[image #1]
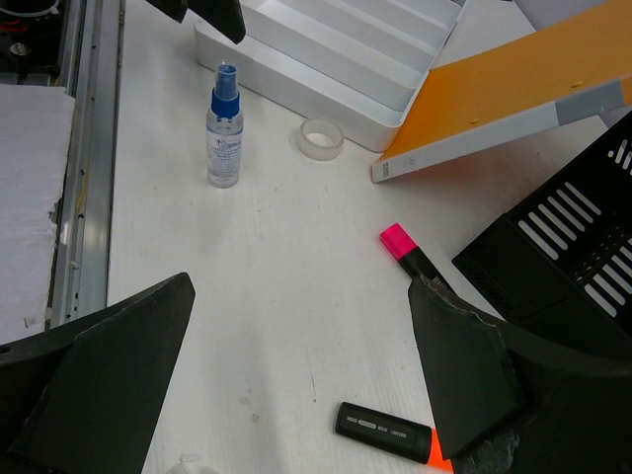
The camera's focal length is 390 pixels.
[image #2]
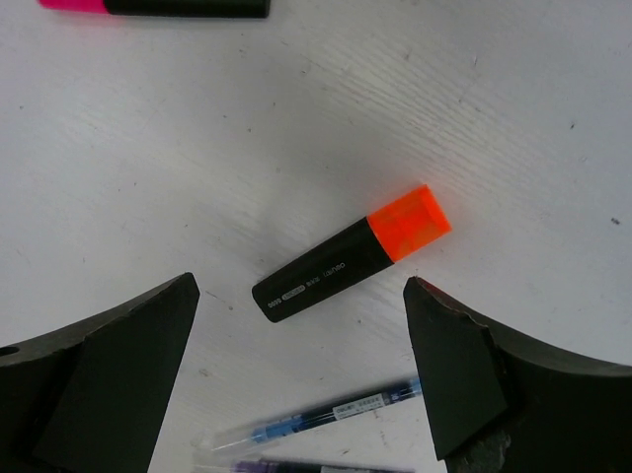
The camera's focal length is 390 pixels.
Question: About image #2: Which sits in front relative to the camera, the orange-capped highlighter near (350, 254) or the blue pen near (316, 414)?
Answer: Pretty sure it's the orange-capped highlighter.

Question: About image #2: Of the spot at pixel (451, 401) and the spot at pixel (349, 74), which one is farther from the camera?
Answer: The more distant is the spot at pixel (349, 74).

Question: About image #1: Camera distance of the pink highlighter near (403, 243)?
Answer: 38 cm from the camera.

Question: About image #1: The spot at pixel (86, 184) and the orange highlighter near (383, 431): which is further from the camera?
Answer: The spot at pixel (86, 184) is deeper.

